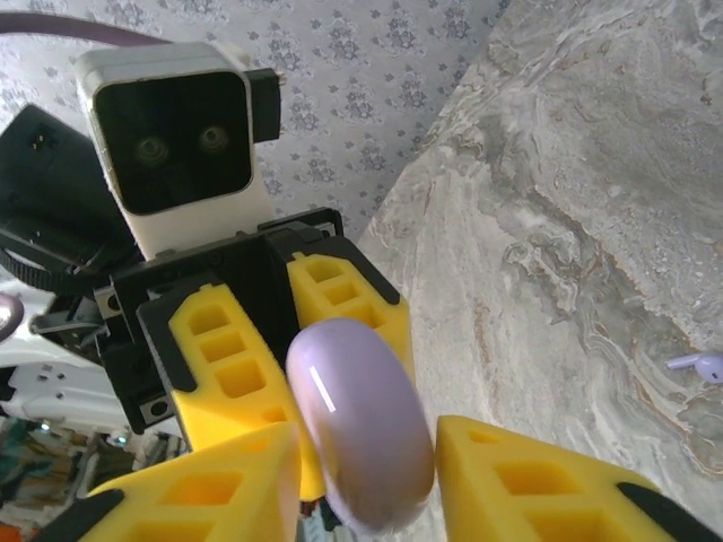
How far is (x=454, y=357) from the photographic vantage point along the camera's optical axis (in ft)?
1.401

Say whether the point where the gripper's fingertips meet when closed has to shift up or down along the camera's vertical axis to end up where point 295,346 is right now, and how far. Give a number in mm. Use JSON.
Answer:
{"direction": "up", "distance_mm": 18}

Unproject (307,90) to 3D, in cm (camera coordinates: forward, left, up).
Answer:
(64.5, 8.1, 26.5)

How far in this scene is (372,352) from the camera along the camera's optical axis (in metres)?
0.092

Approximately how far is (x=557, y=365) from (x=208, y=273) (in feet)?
0.924

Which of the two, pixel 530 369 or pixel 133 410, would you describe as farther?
pixel 530 369

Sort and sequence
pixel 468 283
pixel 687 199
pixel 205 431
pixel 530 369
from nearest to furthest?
1. pixel 205 431
2. pixel 687 199
3. pixel 530 369
4. pixel 468 283

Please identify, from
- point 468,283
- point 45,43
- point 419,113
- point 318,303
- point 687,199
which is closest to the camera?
point 318,303

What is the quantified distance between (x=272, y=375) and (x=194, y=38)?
611 mm

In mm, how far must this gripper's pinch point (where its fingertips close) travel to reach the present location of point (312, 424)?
12

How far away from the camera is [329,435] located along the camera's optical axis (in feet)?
0.290

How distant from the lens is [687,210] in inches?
11.58

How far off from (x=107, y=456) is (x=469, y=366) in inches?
133.03

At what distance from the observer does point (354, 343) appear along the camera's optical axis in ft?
0.308

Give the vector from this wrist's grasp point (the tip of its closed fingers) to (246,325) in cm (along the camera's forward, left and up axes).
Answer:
(3.0, 3.3, 2.0)

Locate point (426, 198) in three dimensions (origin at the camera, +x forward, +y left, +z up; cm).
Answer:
(58.9, -8.5, 9.8)

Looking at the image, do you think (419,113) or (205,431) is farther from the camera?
(419,113)

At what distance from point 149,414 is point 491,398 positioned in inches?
11.24

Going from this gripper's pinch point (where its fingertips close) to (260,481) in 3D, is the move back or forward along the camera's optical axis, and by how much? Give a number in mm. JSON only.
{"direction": "back", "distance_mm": 26}

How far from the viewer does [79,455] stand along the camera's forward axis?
333.0 cm

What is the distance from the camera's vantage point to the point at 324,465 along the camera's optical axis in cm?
9.3

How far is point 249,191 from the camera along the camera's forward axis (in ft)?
0.521

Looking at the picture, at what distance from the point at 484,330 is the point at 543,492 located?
1.143 feet

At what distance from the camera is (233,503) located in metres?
0.060

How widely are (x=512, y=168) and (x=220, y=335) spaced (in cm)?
41.5

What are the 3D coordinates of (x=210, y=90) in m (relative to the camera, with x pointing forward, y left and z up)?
(0.122, 0.042, 0.050)

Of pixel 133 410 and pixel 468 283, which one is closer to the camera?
pixel 133 410
